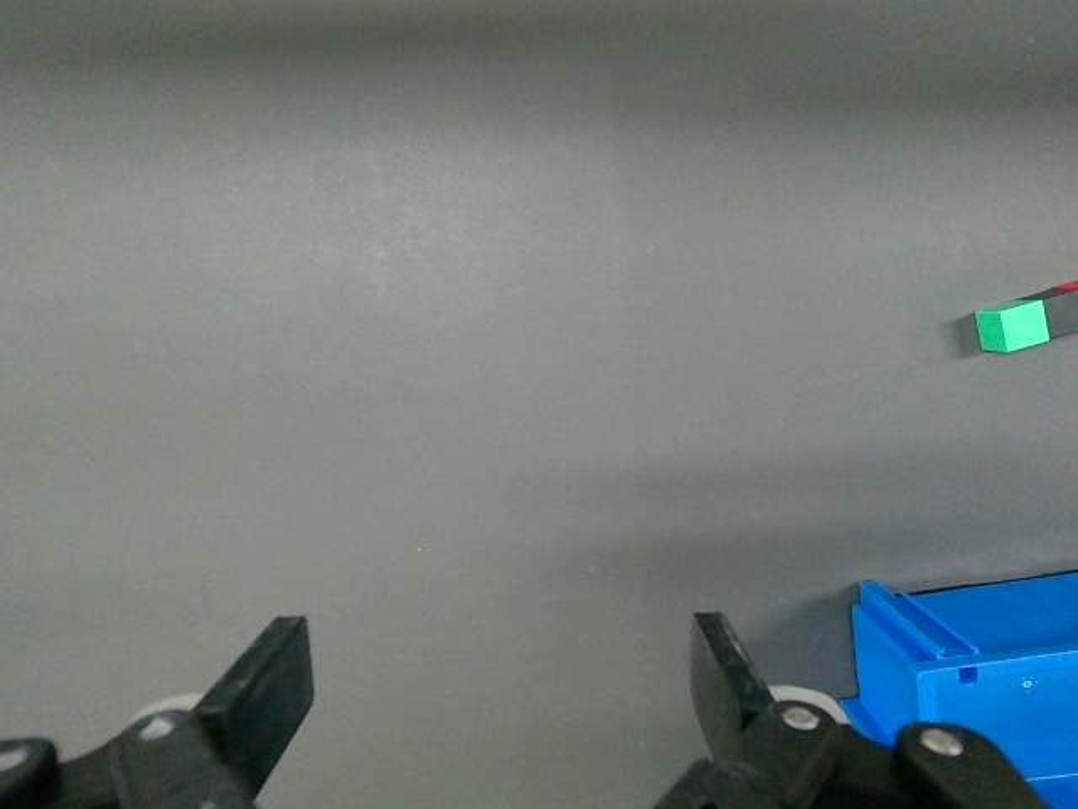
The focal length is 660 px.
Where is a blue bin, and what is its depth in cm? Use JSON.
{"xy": [982, 656], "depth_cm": 46.1}
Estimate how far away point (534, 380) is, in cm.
57.6
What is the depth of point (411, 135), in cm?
54.7
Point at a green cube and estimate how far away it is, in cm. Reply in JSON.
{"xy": [1013, 327], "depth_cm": 52.8}
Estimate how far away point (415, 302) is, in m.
0.568
